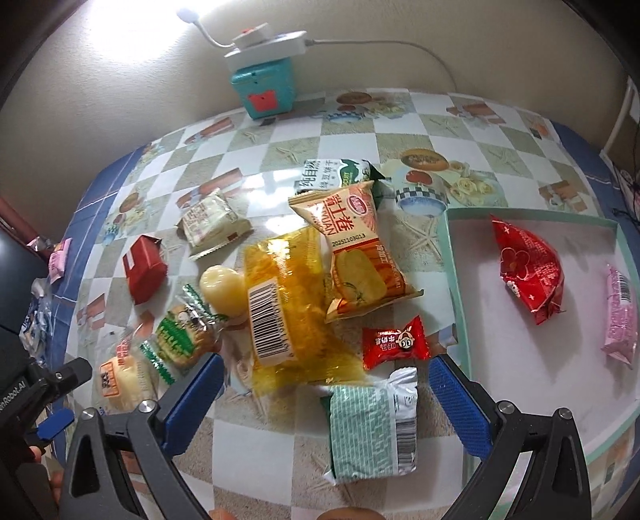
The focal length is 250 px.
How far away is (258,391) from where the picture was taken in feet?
0.51

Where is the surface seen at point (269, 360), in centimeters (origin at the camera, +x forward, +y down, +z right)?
(13.7, 4.6, -3.3)

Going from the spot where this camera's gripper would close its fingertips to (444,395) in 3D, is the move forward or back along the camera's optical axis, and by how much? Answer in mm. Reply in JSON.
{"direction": "back", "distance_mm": 42}

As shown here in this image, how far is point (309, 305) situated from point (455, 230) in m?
0.13

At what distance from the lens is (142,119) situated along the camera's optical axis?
1.056ft

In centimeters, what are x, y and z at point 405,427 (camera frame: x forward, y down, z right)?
(11.5, 8.1, 4.5)

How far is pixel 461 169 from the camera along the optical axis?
21.4 centimetres

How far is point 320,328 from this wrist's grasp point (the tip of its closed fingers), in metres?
0.02

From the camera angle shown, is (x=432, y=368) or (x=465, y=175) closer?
(x=432, y=368)

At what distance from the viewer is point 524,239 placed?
0.431 feet

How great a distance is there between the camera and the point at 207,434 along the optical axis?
151 millimetres

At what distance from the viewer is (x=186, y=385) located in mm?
77

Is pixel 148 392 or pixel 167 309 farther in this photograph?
pixel 167 309

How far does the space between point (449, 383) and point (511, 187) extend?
23.8 centimetres

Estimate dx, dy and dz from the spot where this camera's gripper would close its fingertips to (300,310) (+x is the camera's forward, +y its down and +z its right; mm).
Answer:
(11, -20, -15)

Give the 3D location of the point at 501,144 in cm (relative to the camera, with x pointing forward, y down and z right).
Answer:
(22.5, -18.3, 23.6)

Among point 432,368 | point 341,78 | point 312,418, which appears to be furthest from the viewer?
point 341,78

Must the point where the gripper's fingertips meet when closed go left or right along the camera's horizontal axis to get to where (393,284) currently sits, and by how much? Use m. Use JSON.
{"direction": "right", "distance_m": 0.042}

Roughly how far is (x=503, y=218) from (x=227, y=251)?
246 millimetres

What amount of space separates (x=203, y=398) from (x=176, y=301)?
154 mm

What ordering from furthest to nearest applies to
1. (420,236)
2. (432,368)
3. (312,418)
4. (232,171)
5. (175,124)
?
(175,124) → (232,171) → (420,236) → (312,418) → (432,368)

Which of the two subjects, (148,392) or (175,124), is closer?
(148,392)

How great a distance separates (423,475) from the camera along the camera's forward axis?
0.12m

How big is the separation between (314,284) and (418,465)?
0.14 metres

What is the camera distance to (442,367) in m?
0.09

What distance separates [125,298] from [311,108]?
0.36 m

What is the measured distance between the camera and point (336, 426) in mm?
122
